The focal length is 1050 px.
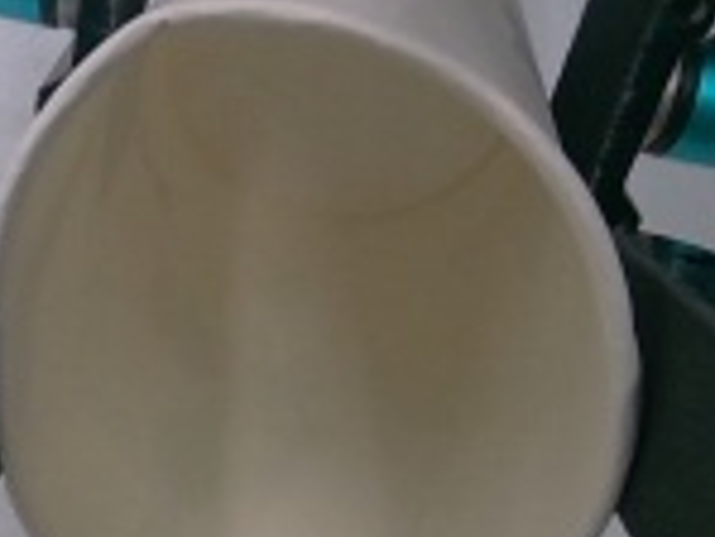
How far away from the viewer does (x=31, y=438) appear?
93mm

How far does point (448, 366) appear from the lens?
119mm

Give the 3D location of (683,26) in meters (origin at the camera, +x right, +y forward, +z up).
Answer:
(0.034, 0.118, 0.026)

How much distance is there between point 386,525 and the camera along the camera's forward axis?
0.348 feet

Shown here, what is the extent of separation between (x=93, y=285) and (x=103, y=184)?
0.036 feet

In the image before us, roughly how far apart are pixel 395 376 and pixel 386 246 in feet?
0.085

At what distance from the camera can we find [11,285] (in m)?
0.091

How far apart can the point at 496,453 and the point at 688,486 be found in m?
0.019

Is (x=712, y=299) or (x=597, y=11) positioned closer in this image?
(x=712, y=299)

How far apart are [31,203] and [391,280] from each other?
5.9 cm

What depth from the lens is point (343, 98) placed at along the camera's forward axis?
0.464ft

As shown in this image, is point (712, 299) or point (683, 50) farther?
point (683, 50)

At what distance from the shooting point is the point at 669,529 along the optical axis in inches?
3.65

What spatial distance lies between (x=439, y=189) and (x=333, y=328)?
0.028 meters

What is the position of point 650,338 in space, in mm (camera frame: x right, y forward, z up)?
(25, 96, -6)

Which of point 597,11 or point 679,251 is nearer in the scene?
point 679,251

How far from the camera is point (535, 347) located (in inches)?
4.07

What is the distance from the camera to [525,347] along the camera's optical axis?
0.348ft

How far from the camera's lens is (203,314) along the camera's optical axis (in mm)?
125

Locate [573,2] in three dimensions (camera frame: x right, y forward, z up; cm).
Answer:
(4.2, 21.9, 5.3)

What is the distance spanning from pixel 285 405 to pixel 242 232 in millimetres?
31
